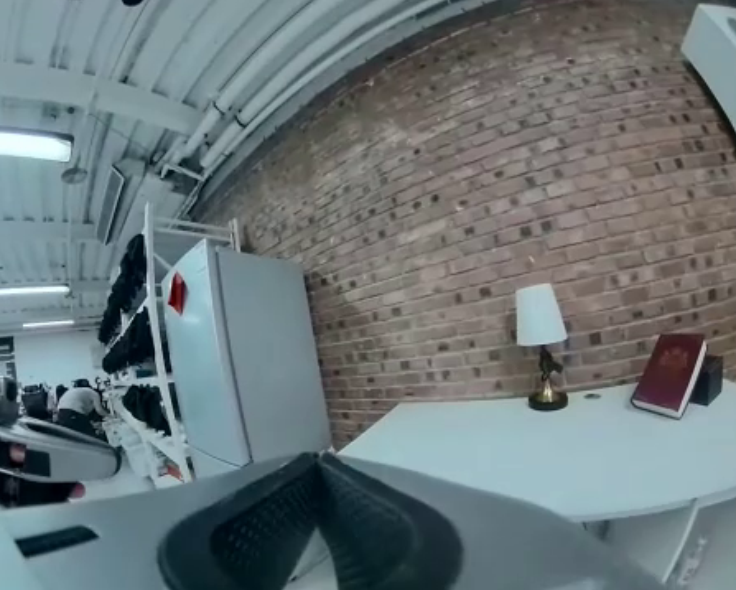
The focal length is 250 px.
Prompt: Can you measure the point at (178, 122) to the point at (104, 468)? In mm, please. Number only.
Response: 2024

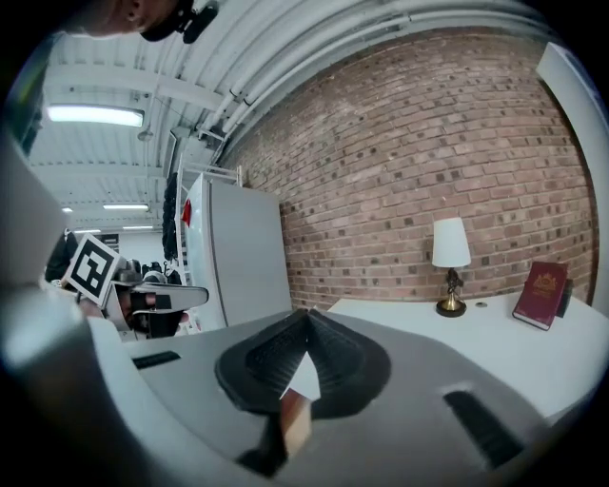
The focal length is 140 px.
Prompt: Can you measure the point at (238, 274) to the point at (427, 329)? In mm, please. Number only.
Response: 868

